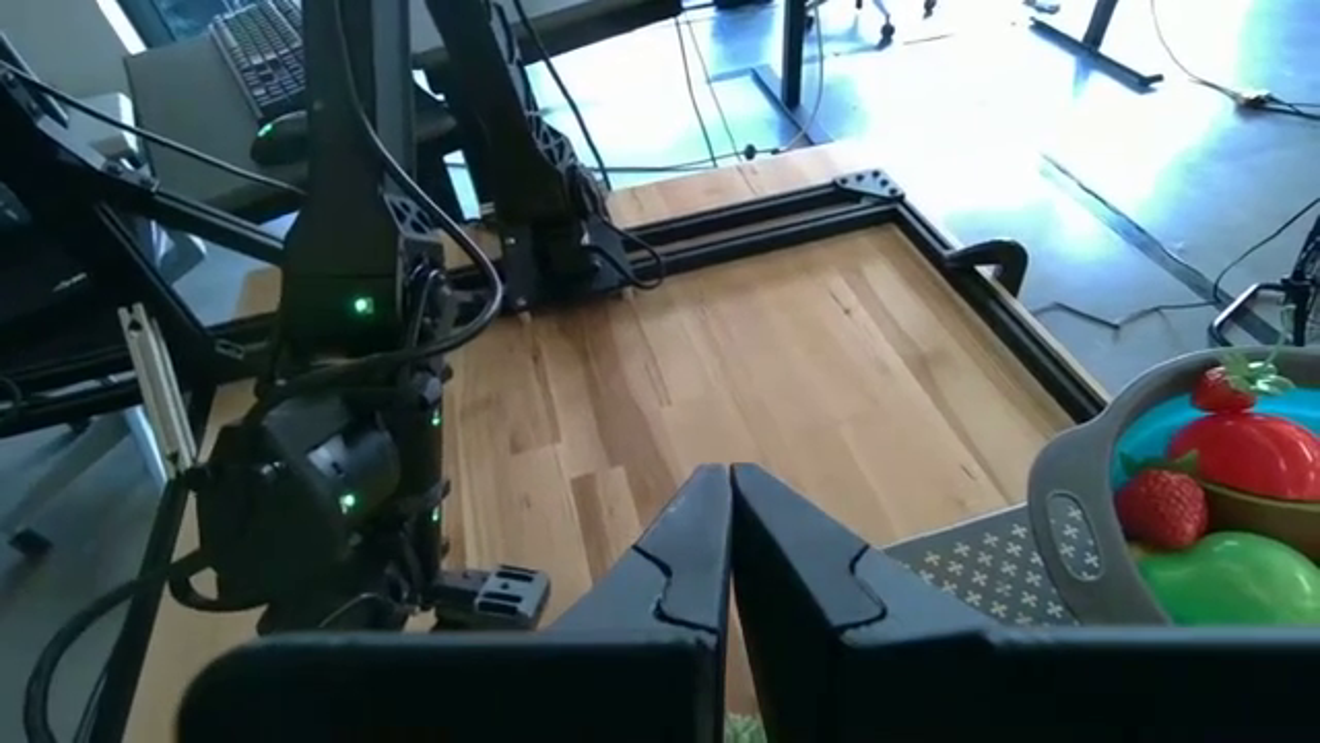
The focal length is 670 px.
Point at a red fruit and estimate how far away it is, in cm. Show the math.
Location: (1162, 506)
Edge pixels: (1161, 471), (1161, 547)
Apparent size = 547 - 471 = 76 px
Actual size ≈ 3.0 cm
Depth = focal length · actual size / apparent size = 670 · 3.0 / 76 = 26.4 cm
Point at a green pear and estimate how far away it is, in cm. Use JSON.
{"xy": [1234, 580], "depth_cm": 24.2}
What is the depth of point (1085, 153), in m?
2.38
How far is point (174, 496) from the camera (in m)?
0.56
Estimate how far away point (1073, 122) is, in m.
2.53
